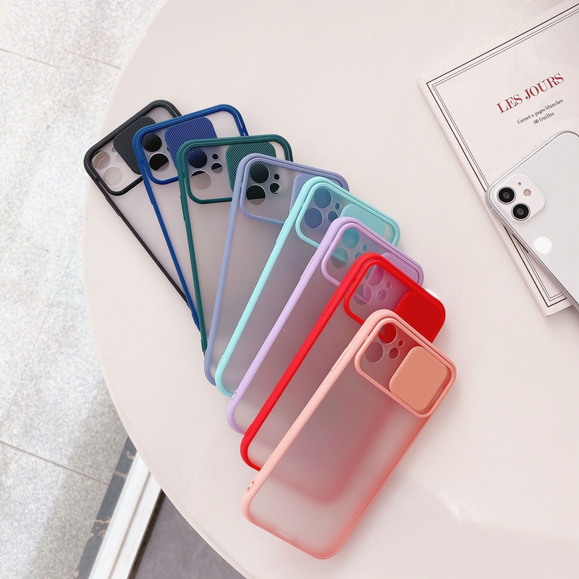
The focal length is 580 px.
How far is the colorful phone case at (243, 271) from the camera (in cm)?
38.7
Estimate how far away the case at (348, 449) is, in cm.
36.8
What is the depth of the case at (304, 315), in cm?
37.9
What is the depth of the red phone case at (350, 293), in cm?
37.4
